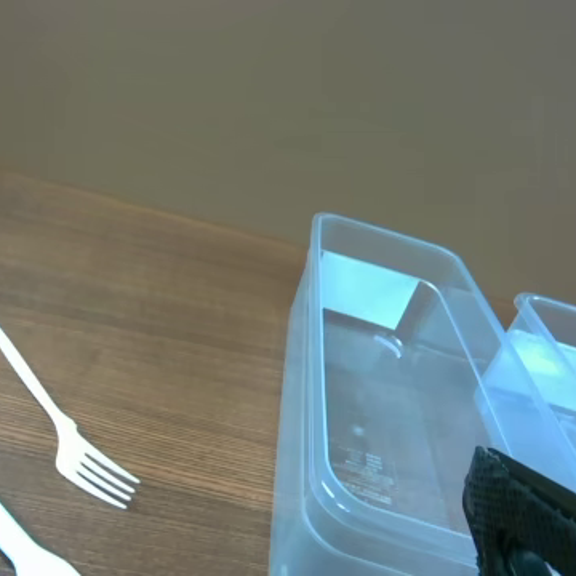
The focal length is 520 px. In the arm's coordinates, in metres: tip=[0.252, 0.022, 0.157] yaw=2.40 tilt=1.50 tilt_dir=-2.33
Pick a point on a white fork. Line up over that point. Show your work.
White fork: at (63, 429)
Spot straight below the gripper: below the image
Error right in the image ≈ -0.054 m
Error up in the image ≈ 0.161 m
Image right, in the arm's axes = (cos(yaw), sin(yaw)) = (cos(2.40), sin(2.40)) = (-0.737, 0.675)
Image up, in the arm's axes = (-sin(yaw), cos(yaw)) = (-0.675, -0.737)
Move = error right * image right + error up * image up = -0.054 * (-0.737, 0.675) + 0.161 * (-0.675, -0.737) = (-0.069, -0.155) m
Target = tip + move = (0.252, 0.022) + (-0.069, -0.155) = (0.183, -0.133) m
Distance to move = sqrt((-0.069)^2 + (-0.155)^2) = 0.170 m
Lined up before moving (within 0.02 m)? 0.170 >= 0.02, so no
